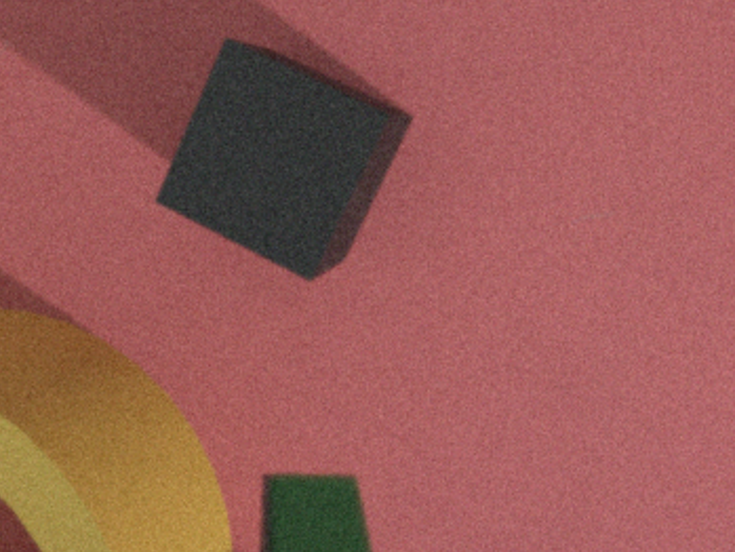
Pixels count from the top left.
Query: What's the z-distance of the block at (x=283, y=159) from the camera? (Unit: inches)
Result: ~7 inches
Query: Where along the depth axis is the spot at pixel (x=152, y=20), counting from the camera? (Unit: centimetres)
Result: ~20 centimetres
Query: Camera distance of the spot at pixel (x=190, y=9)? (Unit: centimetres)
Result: ~20 centimetres
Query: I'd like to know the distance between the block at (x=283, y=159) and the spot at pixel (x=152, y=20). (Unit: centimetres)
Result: ~5 centimetres
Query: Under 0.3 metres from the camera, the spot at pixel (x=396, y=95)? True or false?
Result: True
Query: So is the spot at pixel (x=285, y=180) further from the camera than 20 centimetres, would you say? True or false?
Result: False
